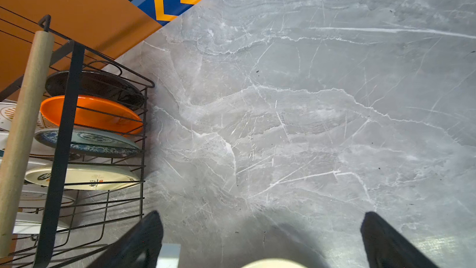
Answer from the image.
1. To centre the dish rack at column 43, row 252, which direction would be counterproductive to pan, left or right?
right
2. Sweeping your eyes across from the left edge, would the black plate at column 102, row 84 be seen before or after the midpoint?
before
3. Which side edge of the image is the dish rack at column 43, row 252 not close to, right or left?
right
